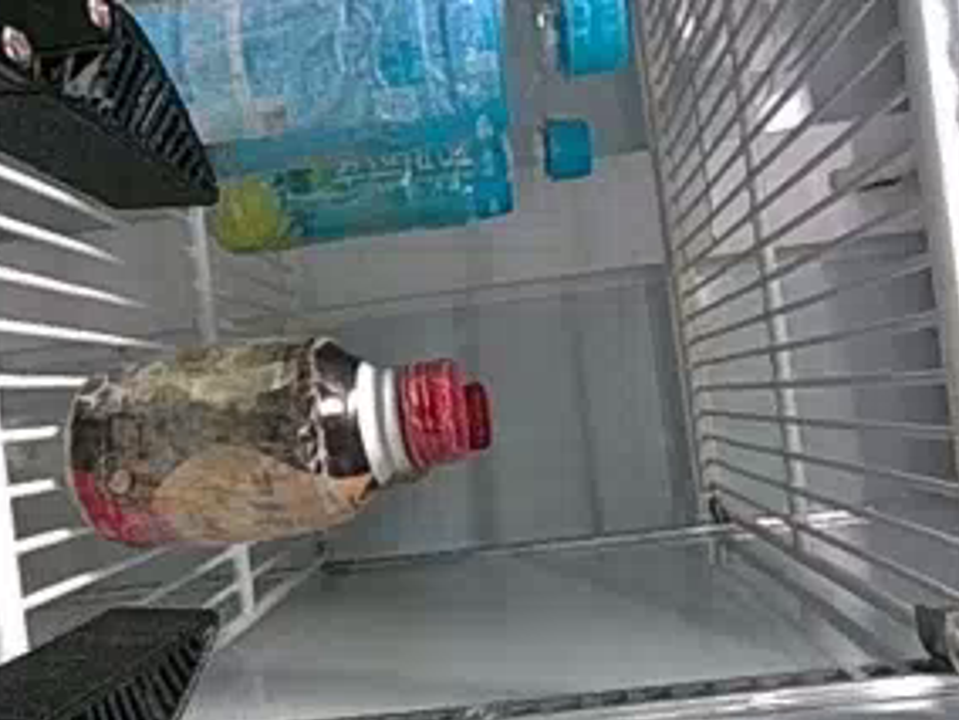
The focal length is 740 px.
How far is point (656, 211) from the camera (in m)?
0.529
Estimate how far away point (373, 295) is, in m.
0.545
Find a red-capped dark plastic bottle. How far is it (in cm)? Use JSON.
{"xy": [238, 444], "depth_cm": 23.2}
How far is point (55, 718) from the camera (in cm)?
11.2
